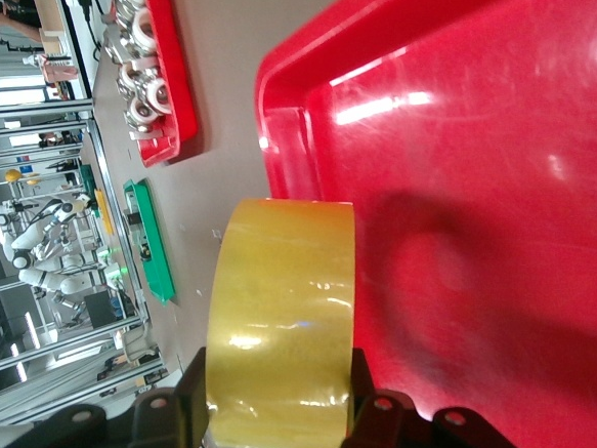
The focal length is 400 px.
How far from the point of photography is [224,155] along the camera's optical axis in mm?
447

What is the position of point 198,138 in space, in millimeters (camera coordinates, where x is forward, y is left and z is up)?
(520, 131, 111)

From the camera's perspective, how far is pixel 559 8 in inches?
4.99

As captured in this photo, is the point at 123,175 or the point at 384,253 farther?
the point at 123,175

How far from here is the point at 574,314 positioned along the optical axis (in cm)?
14.7

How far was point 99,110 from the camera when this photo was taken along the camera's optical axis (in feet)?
4.89

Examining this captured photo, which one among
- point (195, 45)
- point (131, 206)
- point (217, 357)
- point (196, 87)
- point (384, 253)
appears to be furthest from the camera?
point (131, 206)

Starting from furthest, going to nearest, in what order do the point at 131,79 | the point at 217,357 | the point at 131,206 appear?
the point at 131,206, the point at 131,79, the point at 217,357

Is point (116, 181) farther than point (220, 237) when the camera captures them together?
Yes

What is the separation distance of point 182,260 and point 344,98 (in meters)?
0.65

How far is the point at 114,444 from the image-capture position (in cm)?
10.6

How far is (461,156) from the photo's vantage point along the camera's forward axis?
17.4 centimetres

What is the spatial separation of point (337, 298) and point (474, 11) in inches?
4.84

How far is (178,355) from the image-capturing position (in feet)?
4.13

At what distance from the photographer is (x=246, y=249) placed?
150mm

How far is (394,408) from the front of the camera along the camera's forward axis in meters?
0.11

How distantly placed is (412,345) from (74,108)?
1.99m

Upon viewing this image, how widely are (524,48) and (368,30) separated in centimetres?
7.0

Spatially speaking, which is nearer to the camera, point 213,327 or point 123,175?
point 213,327

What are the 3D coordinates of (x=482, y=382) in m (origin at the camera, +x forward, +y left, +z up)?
(0.195, -0.093, -0.080)

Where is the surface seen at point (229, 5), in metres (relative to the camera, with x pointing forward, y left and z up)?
(0.343, 0.059, 0.189)

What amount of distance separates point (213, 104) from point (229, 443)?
0.37 meters

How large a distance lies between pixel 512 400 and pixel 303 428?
11.0 cm
